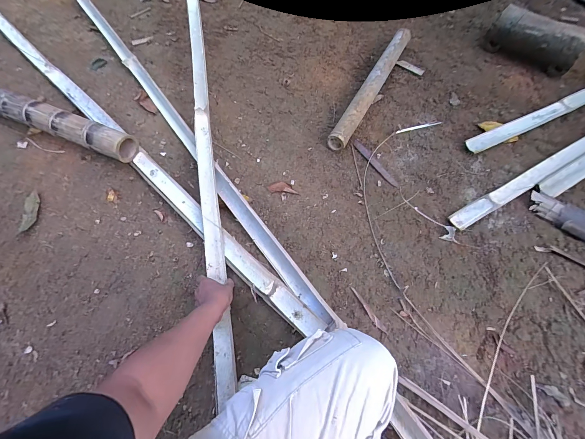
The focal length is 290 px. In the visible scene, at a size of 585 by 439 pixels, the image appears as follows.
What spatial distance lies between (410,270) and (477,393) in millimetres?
271

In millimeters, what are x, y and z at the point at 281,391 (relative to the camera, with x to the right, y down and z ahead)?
(-15, 229, 380)

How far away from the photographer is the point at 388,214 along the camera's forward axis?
2.514ft

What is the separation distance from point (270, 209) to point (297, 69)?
22.93 inches

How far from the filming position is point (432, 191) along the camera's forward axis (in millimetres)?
802

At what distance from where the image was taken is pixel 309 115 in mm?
930

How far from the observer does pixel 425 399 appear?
560 mm

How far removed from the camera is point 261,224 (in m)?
0.68

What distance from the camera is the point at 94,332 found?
24.84 inches

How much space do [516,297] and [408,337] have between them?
0.27 m

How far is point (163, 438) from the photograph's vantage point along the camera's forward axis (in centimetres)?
54.7

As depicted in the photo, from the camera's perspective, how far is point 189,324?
42.7 cm

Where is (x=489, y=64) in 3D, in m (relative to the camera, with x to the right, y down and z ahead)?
(0.728, -0.571, 1.052)

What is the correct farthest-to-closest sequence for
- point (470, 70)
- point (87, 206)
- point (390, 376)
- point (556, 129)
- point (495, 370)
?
point (470, 70) → point (556, 129) → point (87, 206) → point (495, 370) → point (390, 376)

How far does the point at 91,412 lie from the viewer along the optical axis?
0.668ft

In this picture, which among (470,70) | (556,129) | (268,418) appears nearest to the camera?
(268,418)

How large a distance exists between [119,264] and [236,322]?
33.9cm

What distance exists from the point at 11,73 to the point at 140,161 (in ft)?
2.34

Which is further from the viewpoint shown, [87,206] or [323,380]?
[87,206]

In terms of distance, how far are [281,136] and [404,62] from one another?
0.56m

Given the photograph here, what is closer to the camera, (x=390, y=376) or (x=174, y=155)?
(x=390, y=376)

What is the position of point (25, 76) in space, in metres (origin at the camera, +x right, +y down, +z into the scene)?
(-0.952, -0.510, 1.018)

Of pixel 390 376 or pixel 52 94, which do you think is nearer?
pixel 390 376
